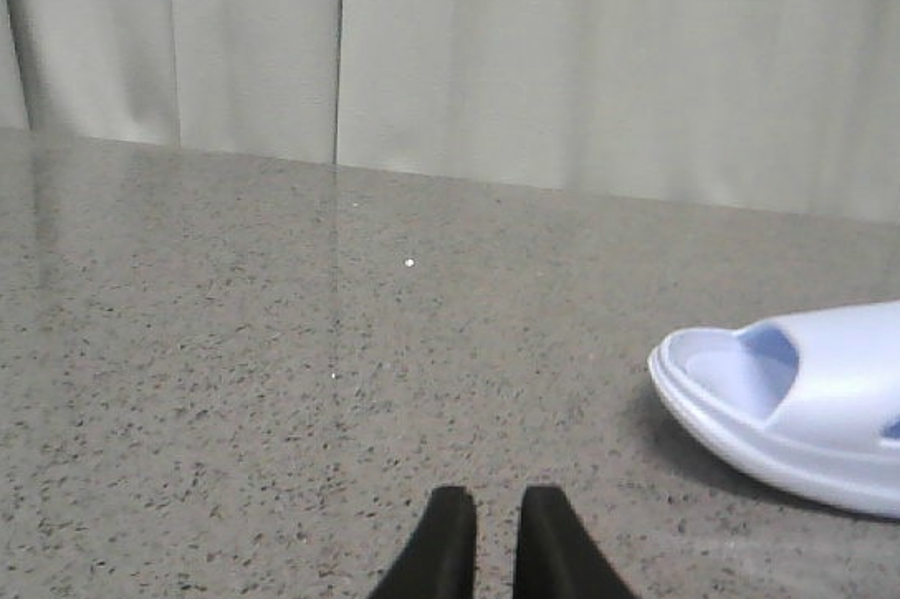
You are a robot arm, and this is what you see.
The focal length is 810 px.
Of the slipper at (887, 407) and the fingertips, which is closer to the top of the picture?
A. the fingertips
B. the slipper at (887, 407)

B

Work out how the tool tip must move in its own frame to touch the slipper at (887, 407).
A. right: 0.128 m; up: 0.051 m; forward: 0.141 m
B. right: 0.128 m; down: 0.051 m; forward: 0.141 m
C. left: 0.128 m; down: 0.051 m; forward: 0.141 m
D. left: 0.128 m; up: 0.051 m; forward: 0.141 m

B

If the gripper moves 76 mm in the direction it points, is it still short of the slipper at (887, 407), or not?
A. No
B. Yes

B

